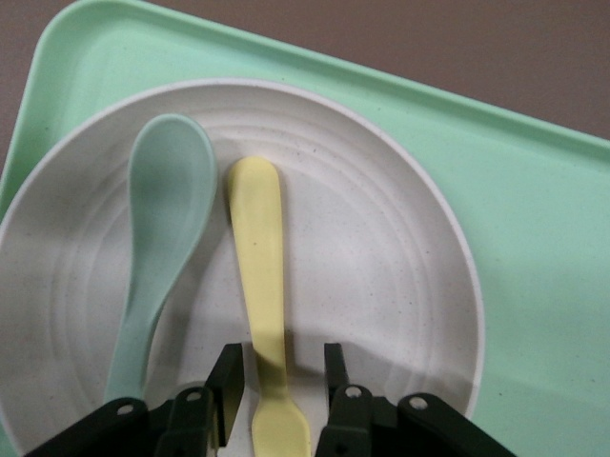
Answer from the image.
distance camera point [250, 212]
=> 15.4 cm.
What distance separates point [224, 101] from the camera?
=> 14.6 cm.
In this picture, how far from the camera is point [366, 260]?
=> 16.2 cm.
Which is farther from the spot the photo was taken from, point [458, 58] or point [452, 427]?
=> Point [458, 58].
